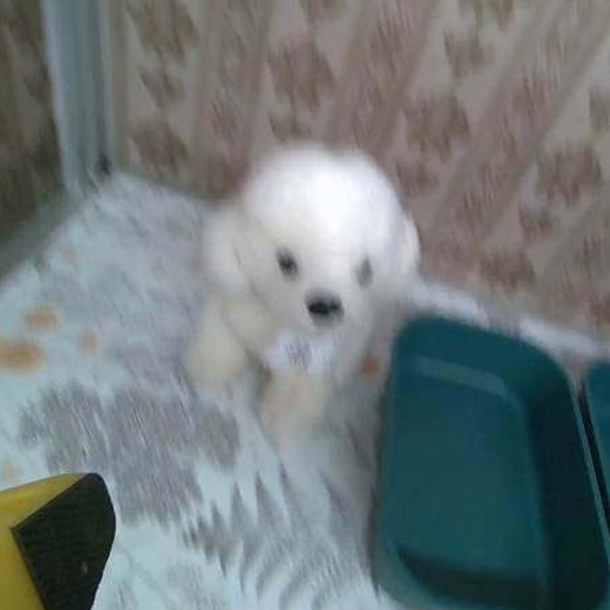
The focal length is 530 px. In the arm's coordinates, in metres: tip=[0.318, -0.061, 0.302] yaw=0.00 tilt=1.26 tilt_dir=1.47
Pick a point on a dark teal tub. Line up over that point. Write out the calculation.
Dark teal tub: pixel (491, 528)
Going straight down, the gripper lands: below the picture
Offset right in the picture ≈ 0.191 m
Offset up in the picture ≈ 0.127 m
Picture right, in the arm's axes = (cos(yaw), sin(yaw)) = (cos(0.00), sin(0.00)) = (1.000, 0.000)
Picture up, in the arm's axes = (-sin(yaw), cos(yaw)) = (0.000, 1.000)
Move = offset right · picture right + offset up · picture up = 0.191 · (1.000, 0.000) + 0.127 · (0.000, 1.000) = (0.191, 0.127) m
Goal = tip + move = (0.318, -0.061) + (0.191, 0.127) = (0.509, 0.066) m
Distance to move = √(0.191² + 0.127²) = 0.229 m
Lined up before moving (within 0.02 m)? 0.229 ≥ 0.02, so no
